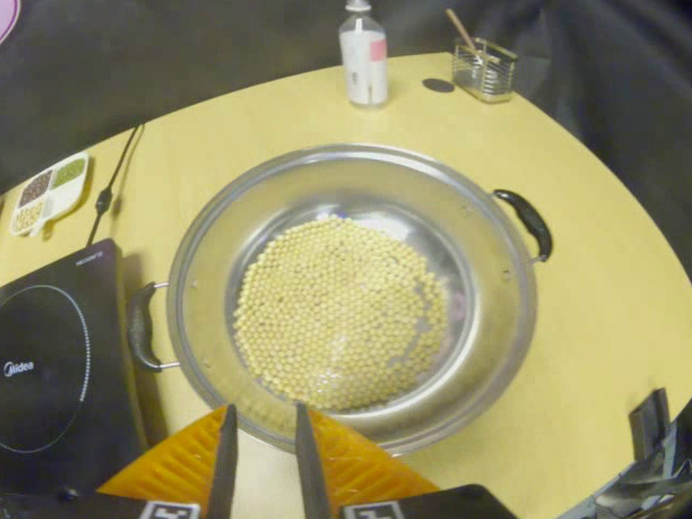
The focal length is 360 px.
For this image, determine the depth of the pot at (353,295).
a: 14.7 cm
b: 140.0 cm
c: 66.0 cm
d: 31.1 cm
d
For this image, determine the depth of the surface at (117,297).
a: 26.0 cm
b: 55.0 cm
a
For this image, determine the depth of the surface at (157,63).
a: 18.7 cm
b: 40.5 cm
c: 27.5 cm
b
